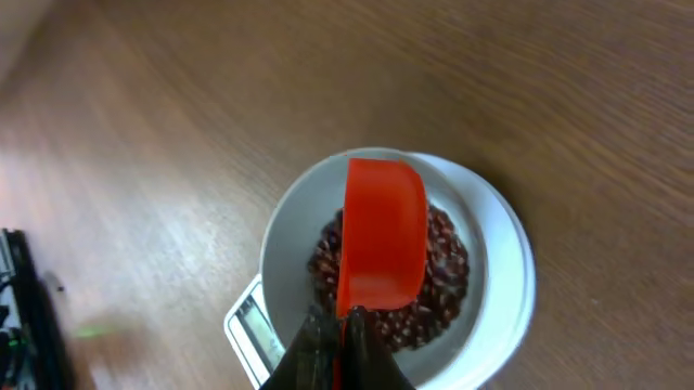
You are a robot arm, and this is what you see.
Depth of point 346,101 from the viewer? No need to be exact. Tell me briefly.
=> Point 346,101 appears at a camera distance of 30 centimetres.
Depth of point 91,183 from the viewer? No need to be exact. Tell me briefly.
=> Point 91,183 appears at a camera distance of 46 centimetres.
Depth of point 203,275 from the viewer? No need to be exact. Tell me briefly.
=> Point 203,275 appears at a camera distance of 33 centimetres.
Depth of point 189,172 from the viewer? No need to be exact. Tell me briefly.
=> Point 189,172 appears at a camera distance of 38 centimetres.
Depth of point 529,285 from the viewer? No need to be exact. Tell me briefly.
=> Point 529,285 appears at a camera distance of 19 centimetres.
